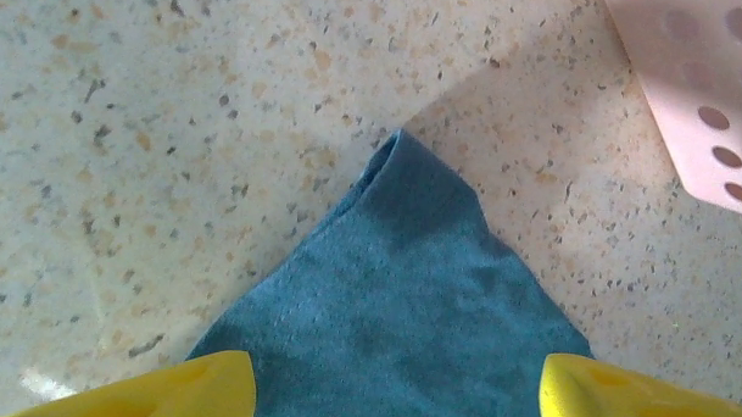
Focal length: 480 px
What lateral correction lines the TCP up with the pink perforated plastic basket near (695, 46) in cm?
right by 7.2

The pink perforated plastic basket near (695, 46) relative to the end effector axis, up/down, as seen from the wrist camera in cm?
up by 5.5

Would the gripper still be short of the plain slate-blue cloth t-shirt near (402, 351) after advancing 7 centimeters in the direction it points?
no

